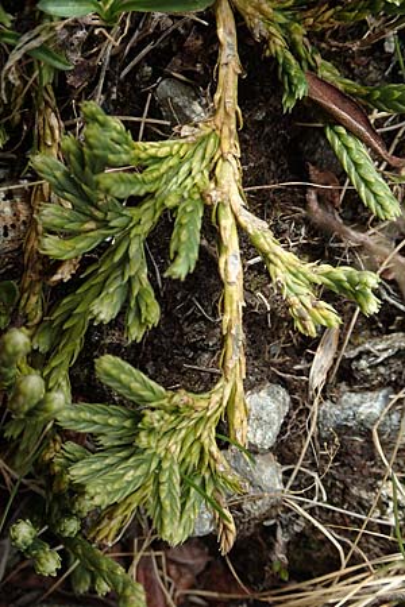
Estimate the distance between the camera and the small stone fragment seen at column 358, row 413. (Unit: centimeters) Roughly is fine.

26 cm

